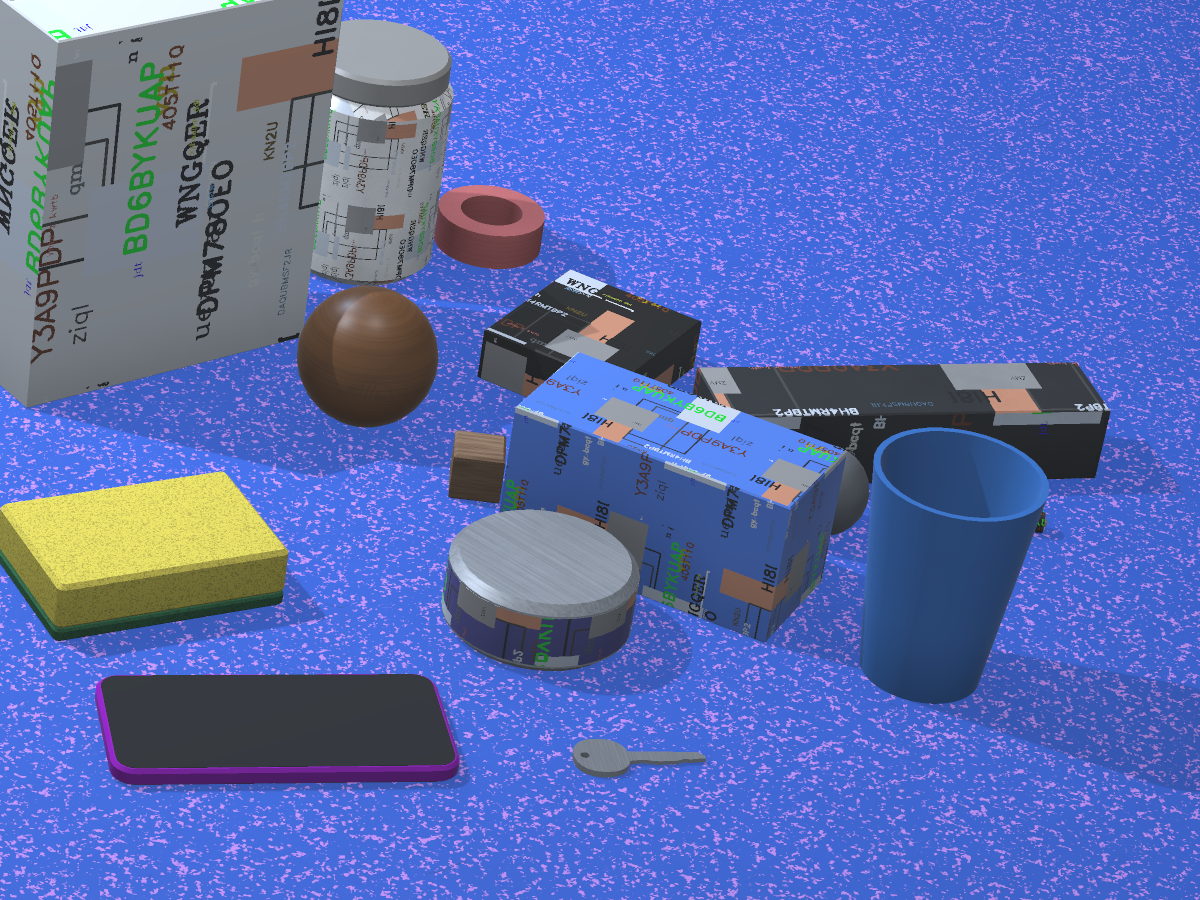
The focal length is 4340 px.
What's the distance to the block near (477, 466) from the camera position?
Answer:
2.00 m, roughly.
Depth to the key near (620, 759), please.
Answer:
About 1.84 m.
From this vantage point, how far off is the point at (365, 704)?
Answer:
Estimated at 1.84 m.
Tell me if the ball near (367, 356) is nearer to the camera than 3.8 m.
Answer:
yes
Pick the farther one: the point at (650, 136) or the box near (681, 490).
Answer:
The point at (650, 136) is deeper.
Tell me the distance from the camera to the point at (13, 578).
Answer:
It's about 1.89 m away.
